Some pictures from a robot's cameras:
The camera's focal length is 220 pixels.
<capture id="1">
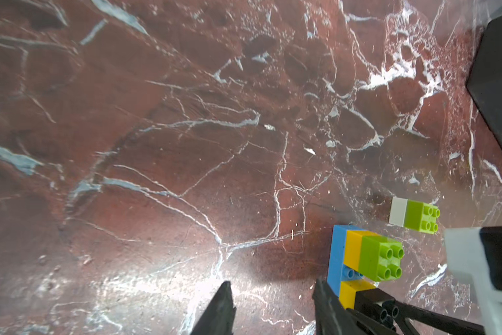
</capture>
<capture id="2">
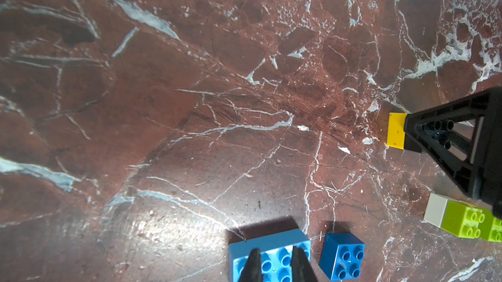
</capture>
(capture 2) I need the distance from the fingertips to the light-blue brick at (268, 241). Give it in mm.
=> The separation between the fingertips and the light-blue brick at (268, 241) measures 88 millimeters.
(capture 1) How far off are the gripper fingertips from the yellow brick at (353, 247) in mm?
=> From the fingertips, the distance to the yellow brick at (353, 247) comes to 151 millimeters.
